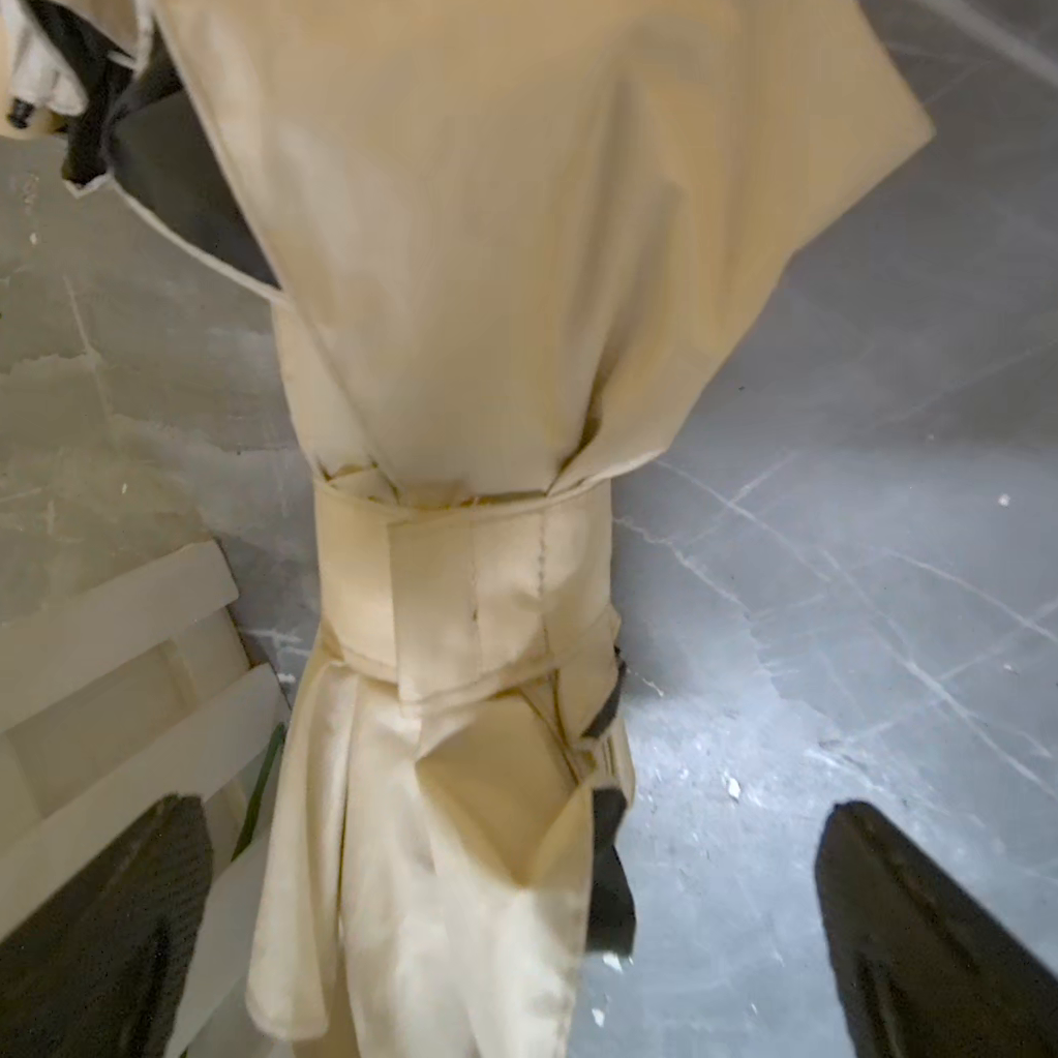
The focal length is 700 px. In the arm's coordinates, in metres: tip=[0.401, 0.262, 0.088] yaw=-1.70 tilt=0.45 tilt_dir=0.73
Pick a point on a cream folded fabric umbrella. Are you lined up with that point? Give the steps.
Cream folded fabric umbrella: pixel (484, 246)
Going straight down, the gripper lands at: (527, 792)
Error right in the image ≈ -0.009 m
Error up in the image ≈ 0.075 m
Image right, in the arm's axes = (cos(yaw), sin(yaw)) = (cos(-1.70), sin(-1.70)) = (-0.129, -0.992)
Image up, in the arm's axes = (-sin(yaw), cos(yaw)) = (0.992, -0.129)
Move = error right × image right + error up × image up = -0.009 × (-0.129, -0.992) + 0.075 × (0.992, -0.129) = (0.076, -0.001) m
New position = tip + move = (0.401, 0.262) + (0.076, -0.001) = (0.477, 0.261) m
Length of the move = √(0.076² + (-0.001)²) = 0.076 m
Lined up (within 0.02 m)? 0.076 ≥ 0.02, so no
